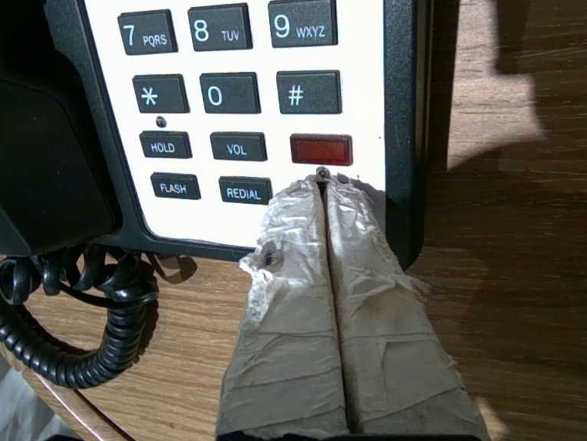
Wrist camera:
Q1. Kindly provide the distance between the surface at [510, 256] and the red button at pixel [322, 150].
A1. 2.7 inches

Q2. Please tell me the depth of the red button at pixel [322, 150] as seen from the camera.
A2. 4.5 inches

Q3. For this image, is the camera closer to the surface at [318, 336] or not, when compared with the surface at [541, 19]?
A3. Yep

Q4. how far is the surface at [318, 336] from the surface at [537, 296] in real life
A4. 3.7 inches

